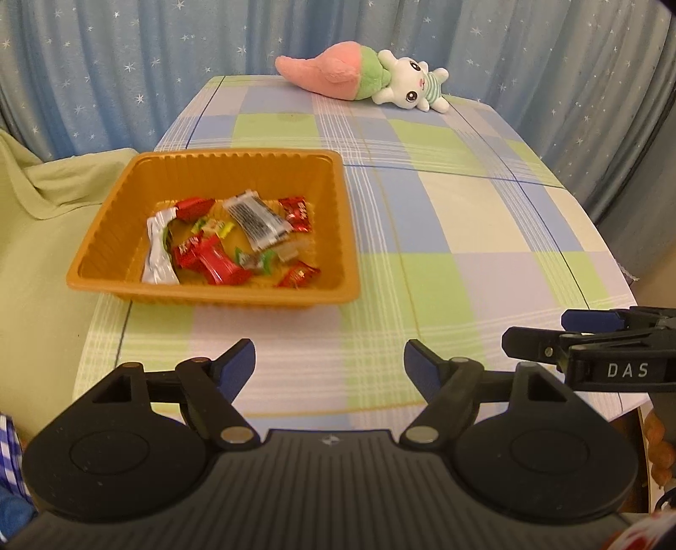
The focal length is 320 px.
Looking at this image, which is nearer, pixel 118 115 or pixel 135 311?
pixel 135 311

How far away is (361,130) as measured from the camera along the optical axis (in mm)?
538

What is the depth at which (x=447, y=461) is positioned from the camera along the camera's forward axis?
5.1 cm

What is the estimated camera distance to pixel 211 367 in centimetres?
10.1

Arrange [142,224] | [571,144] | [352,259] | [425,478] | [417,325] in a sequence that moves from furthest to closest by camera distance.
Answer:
[571,144], [142,224], [417,325], [352,259], [425,478]

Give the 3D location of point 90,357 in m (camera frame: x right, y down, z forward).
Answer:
(-0.240, 0.090, 0.240)

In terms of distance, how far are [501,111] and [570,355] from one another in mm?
1099

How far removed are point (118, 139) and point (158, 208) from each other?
791 mm

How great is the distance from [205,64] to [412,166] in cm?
66.3

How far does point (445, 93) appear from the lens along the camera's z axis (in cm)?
79.9

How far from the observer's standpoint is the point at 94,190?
779 mm

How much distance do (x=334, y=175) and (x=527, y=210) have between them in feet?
1.168

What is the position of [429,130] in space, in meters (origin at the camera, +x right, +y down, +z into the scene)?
(0.203, -0.279, 0.576)

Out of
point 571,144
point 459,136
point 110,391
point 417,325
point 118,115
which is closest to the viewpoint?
point 110,391

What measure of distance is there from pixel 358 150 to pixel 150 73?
0.704m

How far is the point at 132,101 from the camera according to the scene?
721 millimetres

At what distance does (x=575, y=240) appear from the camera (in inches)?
16.95

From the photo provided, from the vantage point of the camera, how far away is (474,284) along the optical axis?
0.349 metres

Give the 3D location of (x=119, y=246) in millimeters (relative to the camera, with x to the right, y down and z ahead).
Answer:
(-233, -24, 295)

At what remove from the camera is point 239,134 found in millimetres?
493

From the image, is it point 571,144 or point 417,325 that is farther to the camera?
point 571,144

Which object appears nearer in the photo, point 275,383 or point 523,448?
point 523,448

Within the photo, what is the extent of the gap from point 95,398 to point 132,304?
26.1cm
